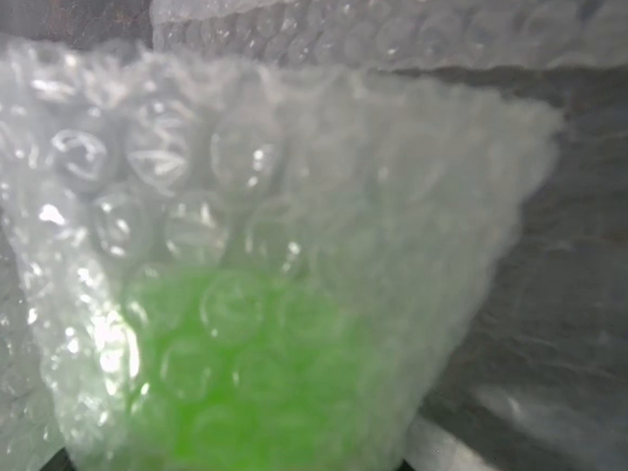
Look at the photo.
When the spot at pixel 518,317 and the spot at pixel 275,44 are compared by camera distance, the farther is the spot at pixel 275,44.
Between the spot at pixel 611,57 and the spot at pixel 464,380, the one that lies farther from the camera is the spot at pixel 464,380.
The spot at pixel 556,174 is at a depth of 0.093 m.
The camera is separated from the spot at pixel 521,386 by 0.101 m.
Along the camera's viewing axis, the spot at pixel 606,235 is 0.090 m out.
